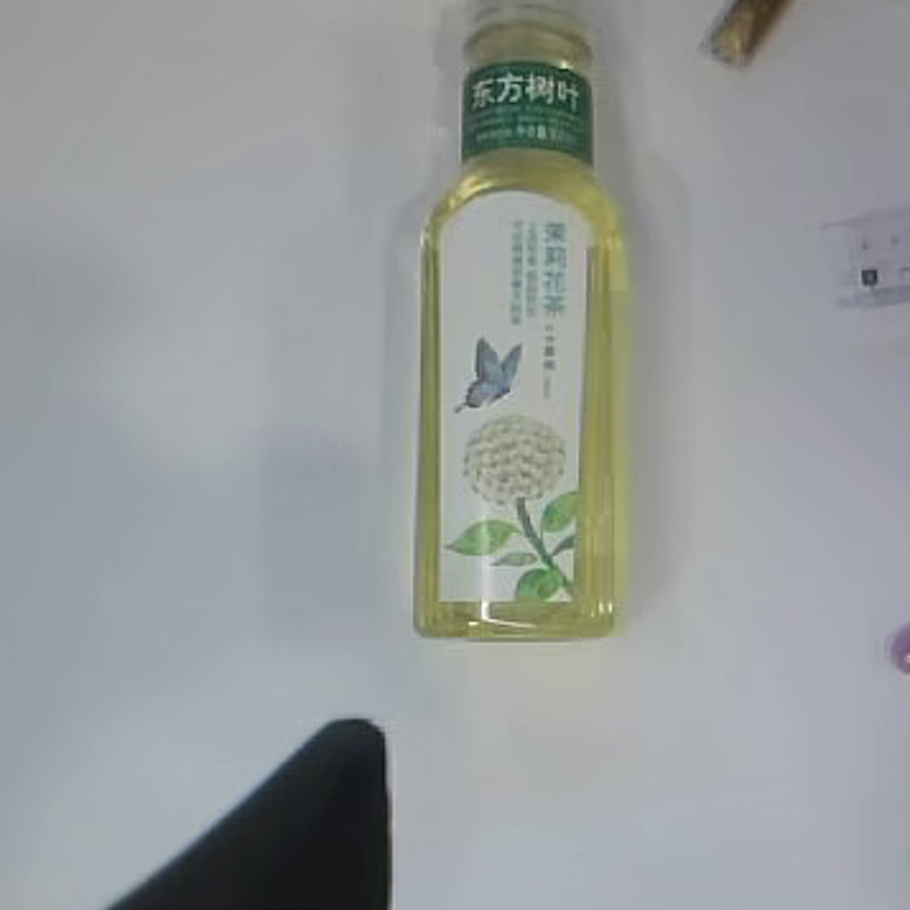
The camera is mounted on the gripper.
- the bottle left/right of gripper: left
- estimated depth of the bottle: 35.5 cm
